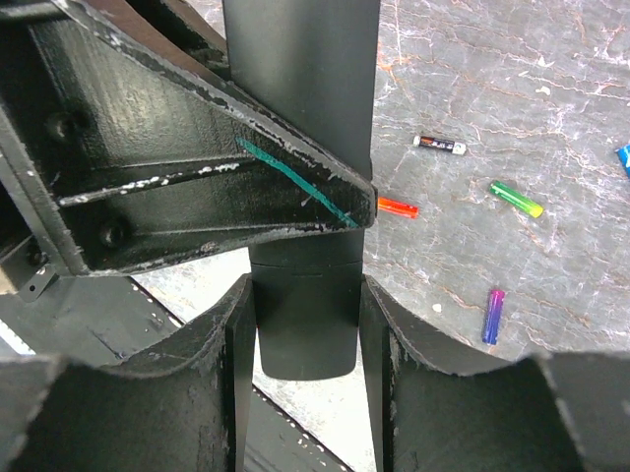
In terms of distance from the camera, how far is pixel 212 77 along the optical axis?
9.0 centimetres

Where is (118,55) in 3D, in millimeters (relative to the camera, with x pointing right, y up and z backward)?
(-44, 41, -86)

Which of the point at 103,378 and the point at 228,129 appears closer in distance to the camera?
the point at 103,378

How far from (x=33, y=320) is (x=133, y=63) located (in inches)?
15.36

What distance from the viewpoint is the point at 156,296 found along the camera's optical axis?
35.9cm

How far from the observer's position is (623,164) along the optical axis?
0.988 ft

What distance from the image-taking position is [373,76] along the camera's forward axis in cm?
9.9

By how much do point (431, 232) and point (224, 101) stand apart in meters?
0.27

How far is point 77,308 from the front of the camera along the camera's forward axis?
0.37m

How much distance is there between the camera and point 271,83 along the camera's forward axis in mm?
96

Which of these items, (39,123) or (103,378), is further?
(39,123)

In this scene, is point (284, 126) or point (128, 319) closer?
point (284, 126)

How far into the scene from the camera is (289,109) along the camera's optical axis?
99 millimetres

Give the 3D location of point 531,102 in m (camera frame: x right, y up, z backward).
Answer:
(0.182, 0.112, -0.319)

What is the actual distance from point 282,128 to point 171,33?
0.04 metres

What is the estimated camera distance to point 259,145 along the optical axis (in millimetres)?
98

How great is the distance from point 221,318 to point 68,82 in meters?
0.07

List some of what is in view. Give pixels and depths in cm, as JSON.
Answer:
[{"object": "remote control", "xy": [300, 88], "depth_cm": 9.6}]
